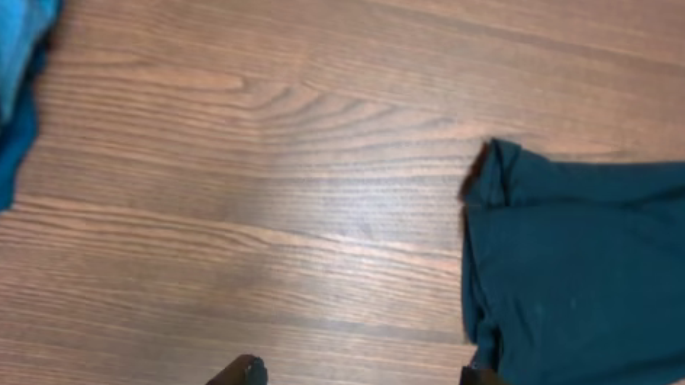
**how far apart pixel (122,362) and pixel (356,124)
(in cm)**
27.5

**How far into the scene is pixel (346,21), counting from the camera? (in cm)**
42.3

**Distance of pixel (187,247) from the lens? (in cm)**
39.4

